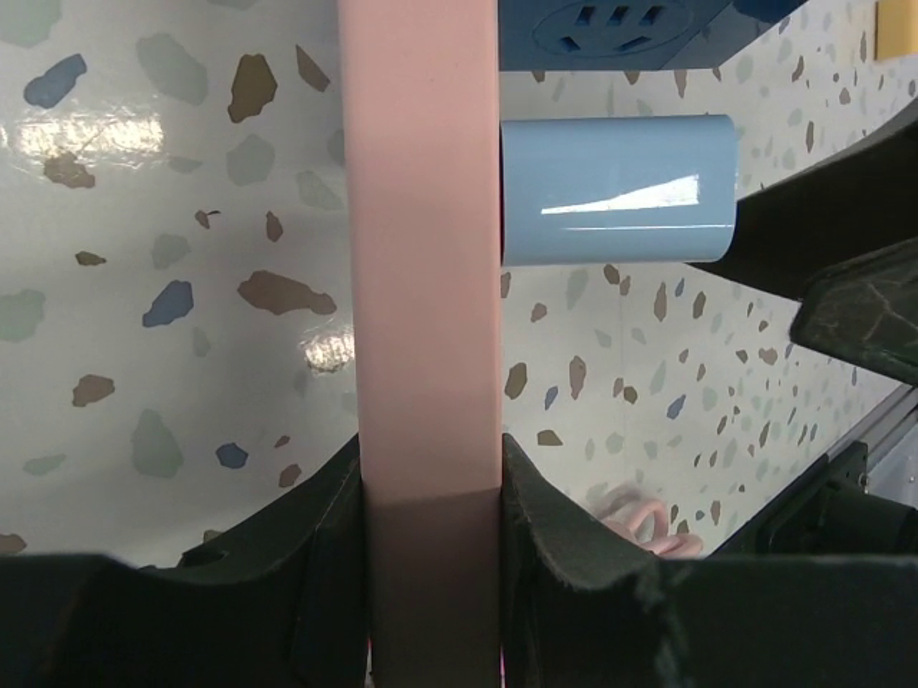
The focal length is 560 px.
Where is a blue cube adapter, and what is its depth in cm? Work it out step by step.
Pixel: (639, 189)
Edges: (618, 119), (621, 260)
Apparent size = sqrt((621 - 618)^2 + (260 - 119)^2) = 141 px
Actual size ≈ 2.6 cm
Depth = focal length * actual size / apparent size = 560 * 2.6 / 141 = 10.3 cm
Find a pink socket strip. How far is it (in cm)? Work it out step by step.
Pixel: (419, 58)
Edges: (357, 345), (500, 341)
Apparent size = sqrt((500 - 357)^2 + (345 - 341)^2) = 143 px
Actual size ≈ 2.4 cm
Depth = focal length * actual size / apparent size = 560 * 2.4 / 143 = 9.4 cm
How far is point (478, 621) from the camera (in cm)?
10.6
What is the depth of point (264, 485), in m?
0.178
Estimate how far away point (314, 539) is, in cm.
7.8
